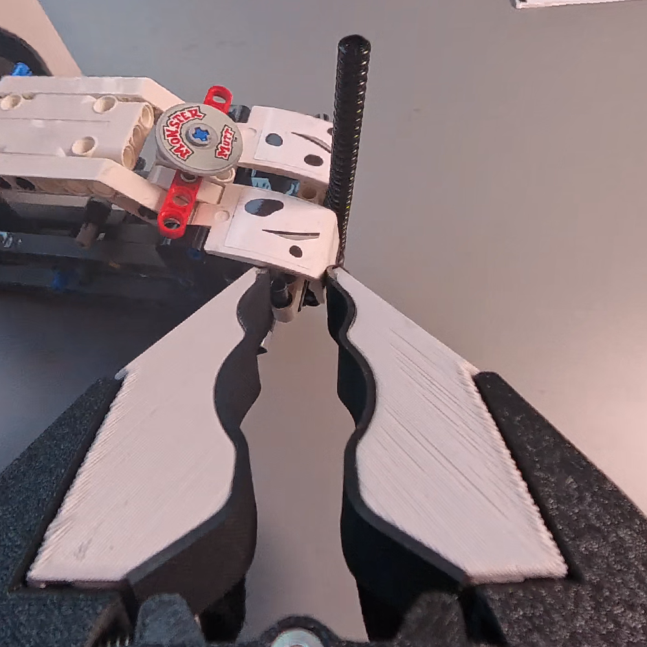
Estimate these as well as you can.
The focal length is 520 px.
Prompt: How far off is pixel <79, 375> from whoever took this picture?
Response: 8.0 in.

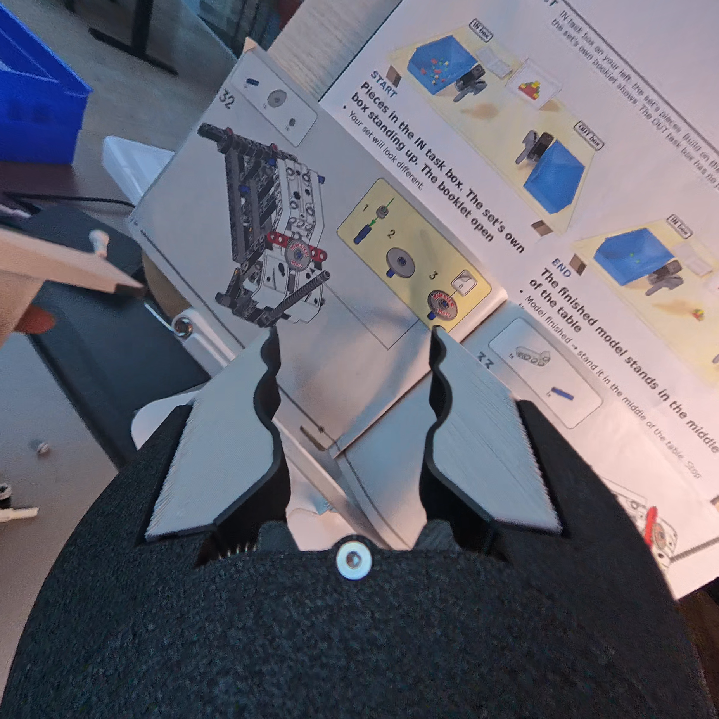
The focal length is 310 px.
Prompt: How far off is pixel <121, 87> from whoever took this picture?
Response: 76.9 in.

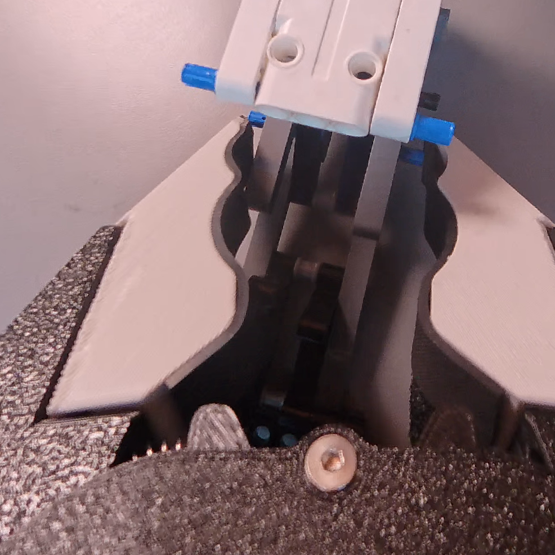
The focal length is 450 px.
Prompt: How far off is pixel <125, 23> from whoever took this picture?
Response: 7.3 in.

